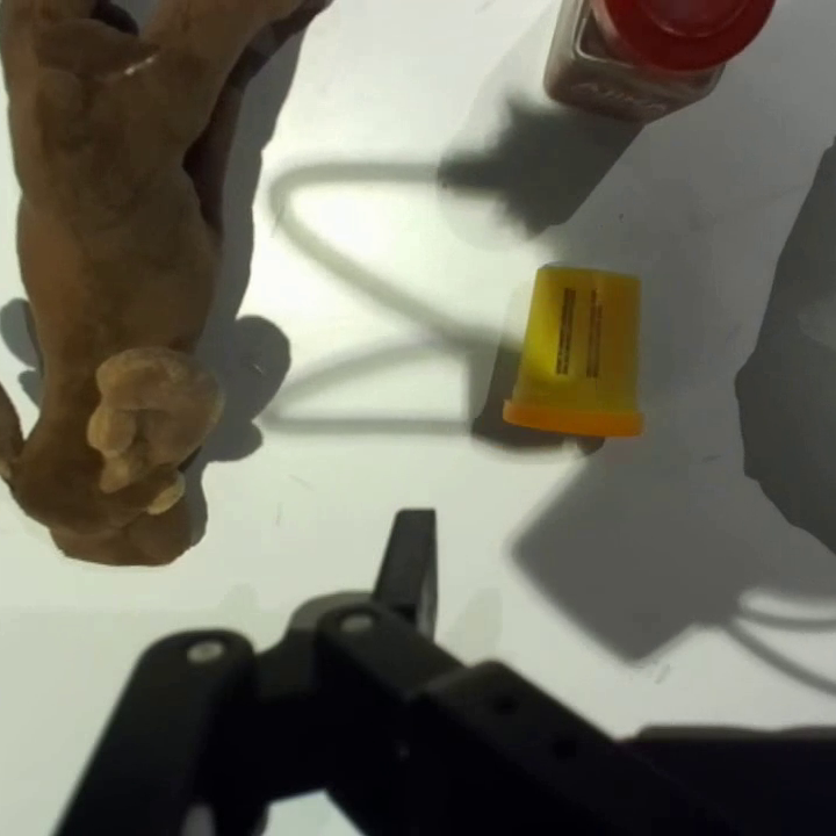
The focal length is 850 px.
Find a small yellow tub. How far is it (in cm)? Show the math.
Location: (583, 347)
Edge pixels: (570, 433), (591, 270)
Size in pixels = sqrt((591 - 570)^2 + (433 - 270)^2) = 164 px
Real size: about 5.9 cm
Distance from the camera = focal length * real size / size in pixels = 850 * 5.9 / 164 = 30.6 cm
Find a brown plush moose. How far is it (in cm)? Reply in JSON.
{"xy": [114, 220], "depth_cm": 23.1}
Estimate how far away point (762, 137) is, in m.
0.32
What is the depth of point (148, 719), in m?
0.10
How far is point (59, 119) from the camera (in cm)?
21.4
